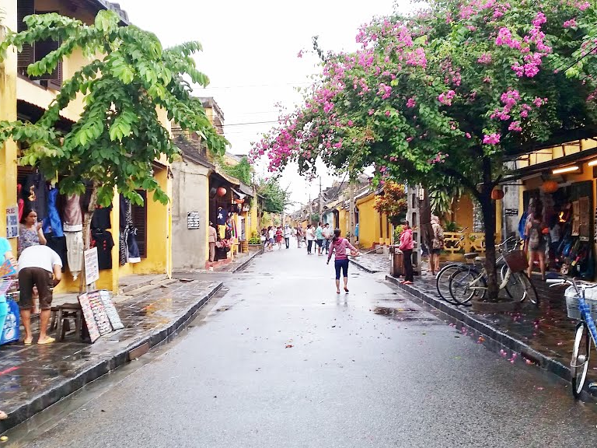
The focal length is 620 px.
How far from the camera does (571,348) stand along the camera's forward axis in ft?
25.1

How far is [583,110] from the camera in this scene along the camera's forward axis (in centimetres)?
978

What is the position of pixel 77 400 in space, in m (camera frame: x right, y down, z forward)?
(-2.17, 1.73, 6.05)

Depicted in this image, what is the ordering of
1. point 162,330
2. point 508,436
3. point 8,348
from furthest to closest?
1. point 162,330
2. point 8,348
3. point 508,436

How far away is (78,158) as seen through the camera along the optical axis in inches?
314

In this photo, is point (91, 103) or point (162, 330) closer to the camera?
point (91, 103)

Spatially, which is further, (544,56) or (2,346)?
(544,56)

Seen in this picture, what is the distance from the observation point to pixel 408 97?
10.0 m

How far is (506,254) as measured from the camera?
11604mm

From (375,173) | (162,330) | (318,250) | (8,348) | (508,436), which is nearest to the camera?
(508,436)

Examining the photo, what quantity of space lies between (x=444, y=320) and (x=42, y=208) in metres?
7.52

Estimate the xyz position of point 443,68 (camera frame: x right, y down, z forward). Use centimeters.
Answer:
(234, -251, 994)

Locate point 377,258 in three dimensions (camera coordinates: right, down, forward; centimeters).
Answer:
(397, 174, 3104)

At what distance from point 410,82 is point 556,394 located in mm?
5515

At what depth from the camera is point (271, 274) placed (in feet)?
71.8

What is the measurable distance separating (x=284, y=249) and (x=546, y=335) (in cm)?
4159

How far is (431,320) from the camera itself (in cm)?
1116

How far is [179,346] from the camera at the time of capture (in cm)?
879

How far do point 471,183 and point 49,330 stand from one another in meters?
7.82

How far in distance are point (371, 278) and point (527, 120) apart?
1150cm

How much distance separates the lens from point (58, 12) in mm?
12428

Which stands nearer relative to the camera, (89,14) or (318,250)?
(89,14)

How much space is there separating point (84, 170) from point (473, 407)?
565 centimetres
